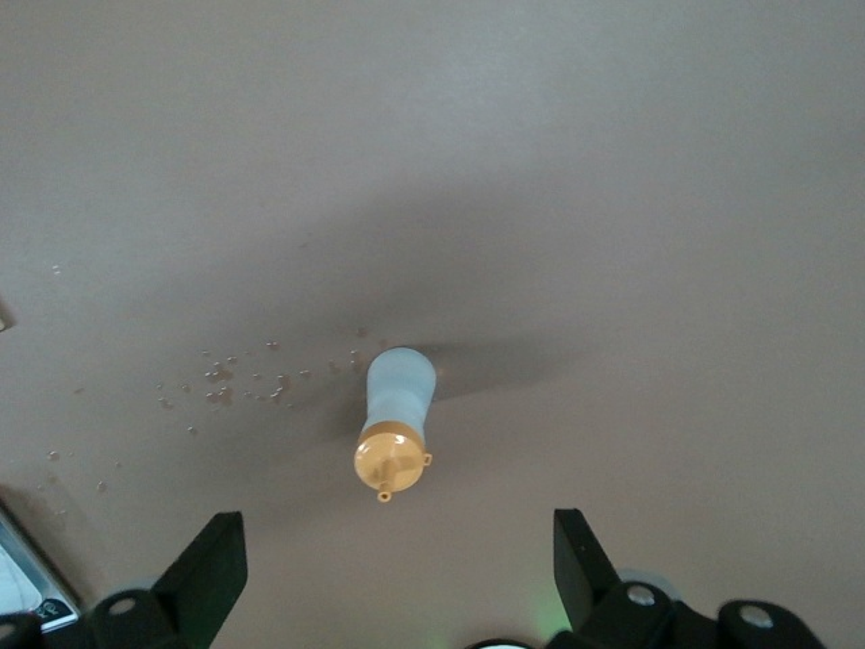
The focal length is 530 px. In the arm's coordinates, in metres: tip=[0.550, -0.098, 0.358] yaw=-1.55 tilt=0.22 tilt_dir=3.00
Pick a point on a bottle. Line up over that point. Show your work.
Bottle: pixel (395, 430)
Going straight down, the gripper lands at: (433, 266)
Gap right in the image ≈ -0.026 m
Gap up in the image ≈ -0.092 m
Image right, in the arm's axes = (cos(yaw), sin(yaw)) = (cos(-1.55), sin(-1.55)) = (0.021, -1.000)
Image up, in the arm's axes = (-sin(yaw), cos(yaw)) = (1.000, 0.021)
Move = gap right × image right + gap up × image up = -0.026 × (0.021, -1.000) + (-0.092) × (1.000, 0.021) = (-0.093, 0.024) m
New position = tip + move = (0.550, -0.098) + (-0.093, 0.024) = (0.457, -0.074) m
Distance to move = √((-0.093)² + 0.024²) = 0.096 m
Lined up before moving (within 0.02 m)? 0.096 ≥ 0.02, so no
